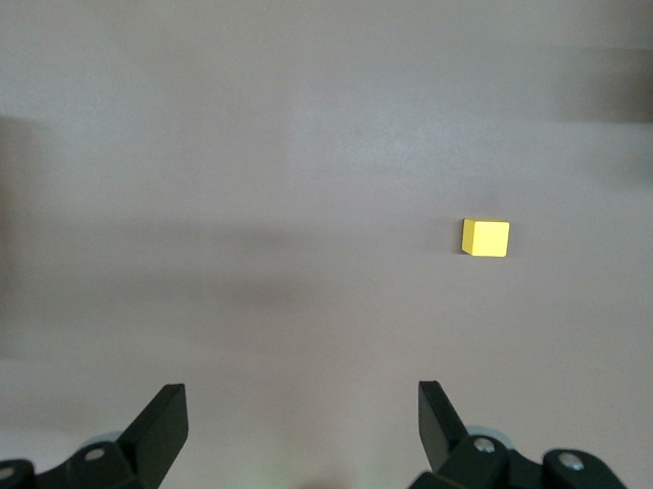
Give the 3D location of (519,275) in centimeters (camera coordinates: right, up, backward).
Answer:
(29.9, -4.6, -61.6)

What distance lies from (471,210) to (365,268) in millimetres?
184

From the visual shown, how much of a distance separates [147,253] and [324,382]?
35.4 centimetres

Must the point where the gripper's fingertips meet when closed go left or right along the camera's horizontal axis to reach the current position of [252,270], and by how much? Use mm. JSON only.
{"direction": "left", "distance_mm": 109}

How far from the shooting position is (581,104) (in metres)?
0.570

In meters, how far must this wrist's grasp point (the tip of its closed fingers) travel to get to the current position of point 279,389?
0.528

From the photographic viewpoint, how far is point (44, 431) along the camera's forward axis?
677 mm

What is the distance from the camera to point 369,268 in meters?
0.618

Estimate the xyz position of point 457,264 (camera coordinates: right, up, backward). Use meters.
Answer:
(0.200, -0.028, -0.615)

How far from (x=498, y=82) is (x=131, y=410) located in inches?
30.91

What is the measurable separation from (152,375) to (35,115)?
442 millimetres

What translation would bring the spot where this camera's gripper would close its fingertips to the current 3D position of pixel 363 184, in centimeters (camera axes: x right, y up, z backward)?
(6.3, 15.2, -43.2)

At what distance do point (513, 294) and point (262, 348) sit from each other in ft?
1.347

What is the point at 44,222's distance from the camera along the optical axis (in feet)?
2.012

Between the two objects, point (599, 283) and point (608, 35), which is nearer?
point (608, 35)

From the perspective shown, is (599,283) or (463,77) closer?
(463,77)

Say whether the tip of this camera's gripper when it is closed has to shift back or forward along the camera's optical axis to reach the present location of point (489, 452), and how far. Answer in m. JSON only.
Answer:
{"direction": "back", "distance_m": 0.063}

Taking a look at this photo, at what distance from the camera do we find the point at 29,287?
24.90 inches

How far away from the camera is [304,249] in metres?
0.614

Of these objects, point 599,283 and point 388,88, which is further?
point 599,283

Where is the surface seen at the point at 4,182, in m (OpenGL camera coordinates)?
(-0.500, 0.098, -0.603)

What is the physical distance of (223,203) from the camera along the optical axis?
60.4 cm

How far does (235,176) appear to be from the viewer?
59.7 centimetres

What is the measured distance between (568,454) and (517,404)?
2.134 feet

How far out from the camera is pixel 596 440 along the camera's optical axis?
0.661m
